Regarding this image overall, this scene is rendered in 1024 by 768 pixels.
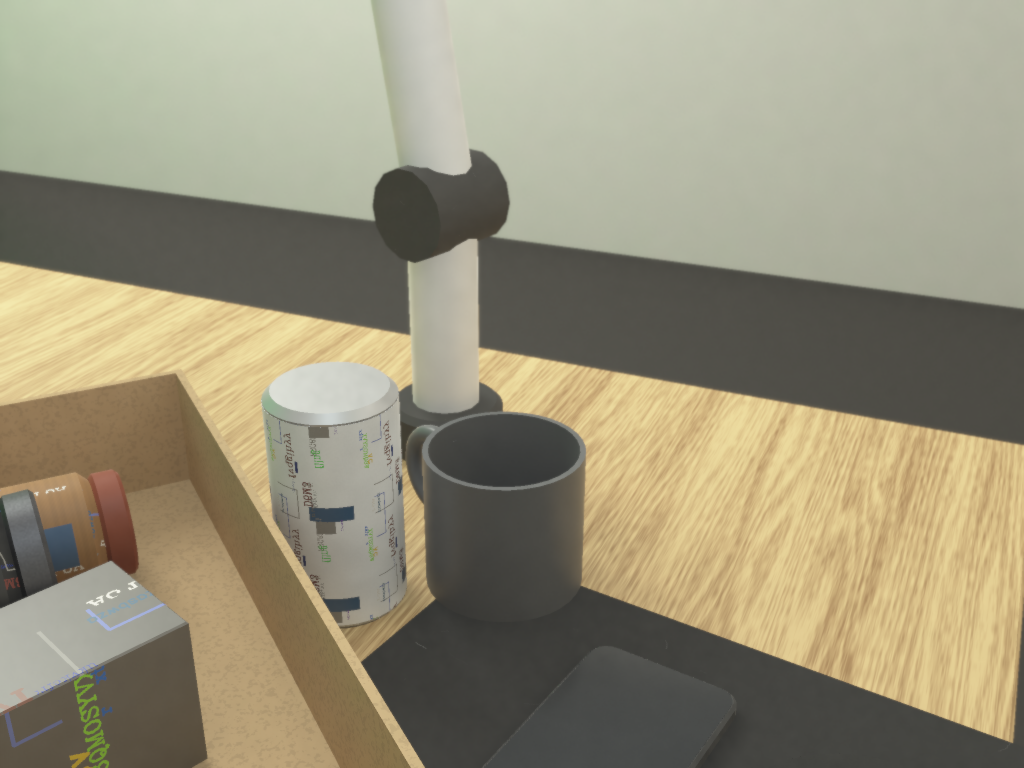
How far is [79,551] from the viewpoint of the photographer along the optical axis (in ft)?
1.93

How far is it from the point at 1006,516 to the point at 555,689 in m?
0.32

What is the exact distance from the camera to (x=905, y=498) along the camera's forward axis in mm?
715

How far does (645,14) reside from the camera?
2767 mm

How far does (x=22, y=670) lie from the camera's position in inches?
17.74

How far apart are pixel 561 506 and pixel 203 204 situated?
303.1cm

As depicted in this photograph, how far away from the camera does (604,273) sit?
290.4 cm

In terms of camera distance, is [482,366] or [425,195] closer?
[425,195]

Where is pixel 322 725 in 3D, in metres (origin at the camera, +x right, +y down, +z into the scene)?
(-0.083, 0.150, 0.521)

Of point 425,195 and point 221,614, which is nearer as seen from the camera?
point 221,614

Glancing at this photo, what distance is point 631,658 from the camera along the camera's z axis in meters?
0.56

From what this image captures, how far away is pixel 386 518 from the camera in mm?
581

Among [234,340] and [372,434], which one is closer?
[372,434]

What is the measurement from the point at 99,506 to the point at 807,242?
2.45 meters

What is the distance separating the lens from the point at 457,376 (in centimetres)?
72.9

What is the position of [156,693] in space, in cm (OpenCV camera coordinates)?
(-14.4, 12.5, 47.8)

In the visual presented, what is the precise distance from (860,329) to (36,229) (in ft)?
7.10
